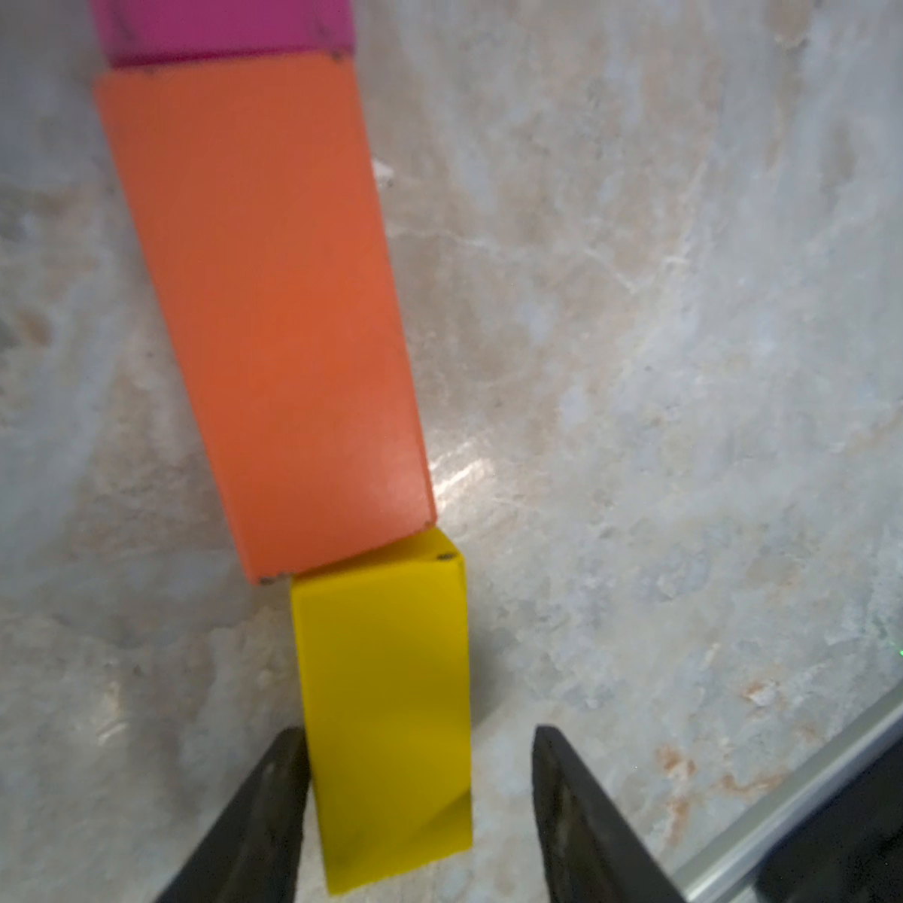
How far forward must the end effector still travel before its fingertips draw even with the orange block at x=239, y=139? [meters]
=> 0.008 meters
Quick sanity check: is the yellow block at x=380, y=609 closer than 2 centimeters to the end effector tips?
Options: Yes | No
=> No
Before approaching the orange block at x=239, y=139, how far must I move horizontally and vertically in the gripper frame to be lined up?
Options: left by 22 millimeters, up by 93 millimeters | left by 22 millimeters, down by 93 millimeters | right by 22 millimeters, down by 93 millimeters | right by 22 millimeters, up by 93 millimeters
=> left by 22 millimeters, up by 93 millimeters
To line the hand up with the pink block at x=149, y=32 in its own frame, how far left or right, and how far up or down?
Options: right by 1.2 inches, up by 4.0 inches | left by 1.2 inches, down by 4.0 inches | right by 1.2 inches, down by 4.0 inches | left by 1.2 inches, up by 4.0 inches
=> left by 1.2 inches, up by 4.0 inches
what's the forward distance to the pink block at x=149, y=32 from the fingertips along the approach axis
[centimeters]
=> 0.8 centimeters
